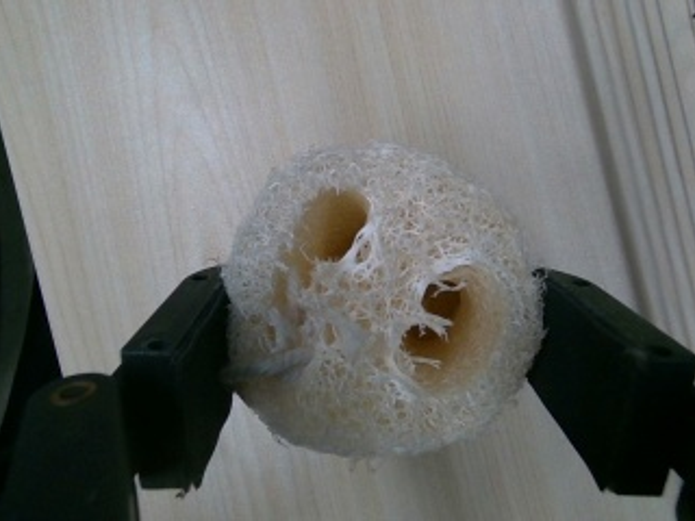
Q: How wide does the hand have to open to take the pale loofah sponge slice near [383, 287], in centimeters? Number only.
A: 5.0
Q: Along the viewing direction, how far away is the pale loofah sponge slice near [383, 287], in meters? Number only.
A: 0.074
